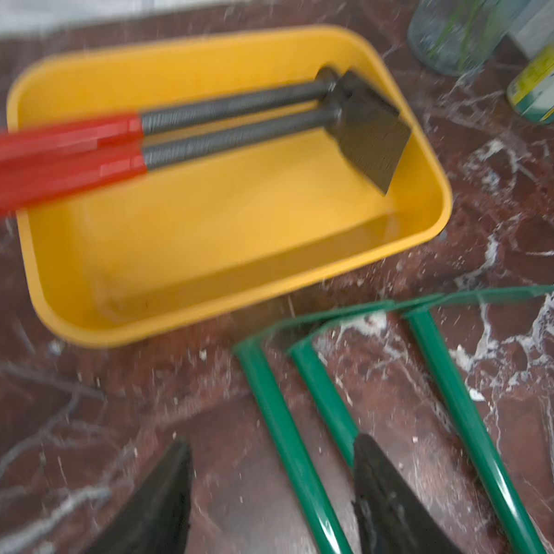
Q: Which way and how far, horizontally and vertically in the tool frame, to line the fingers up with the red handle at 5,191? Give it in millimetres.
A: Left by 176 millimetres; up by 42 millimetres
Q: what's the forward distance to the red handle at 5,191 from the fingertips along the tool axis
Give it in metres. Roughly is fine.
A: 0.14 metres
